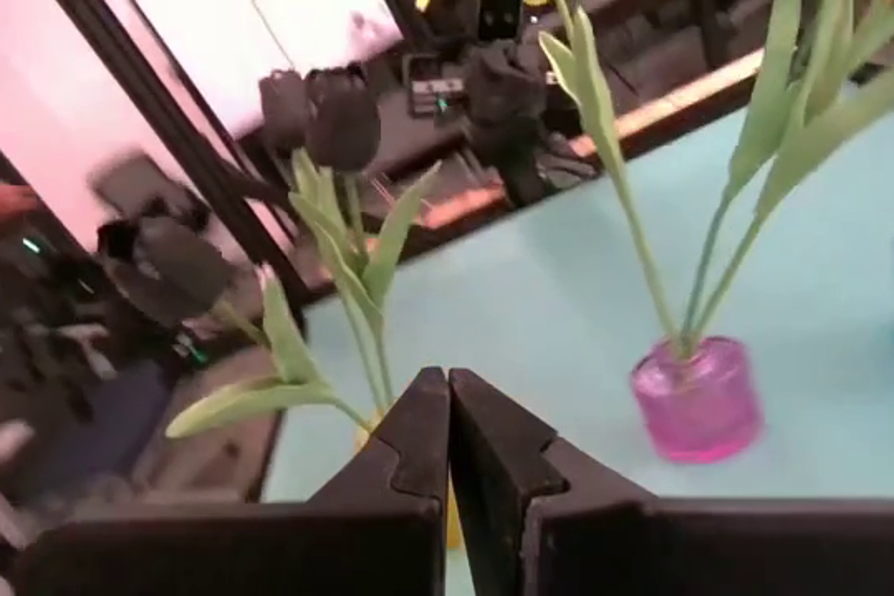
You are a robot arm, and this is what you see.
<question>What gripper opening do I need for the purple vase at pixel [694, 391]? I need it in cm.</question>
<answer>roughly 6.7 cm</answer>
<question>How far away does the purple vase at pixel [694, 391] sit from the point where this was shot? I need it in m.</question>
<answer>Maybe 0.318 m.</answer>
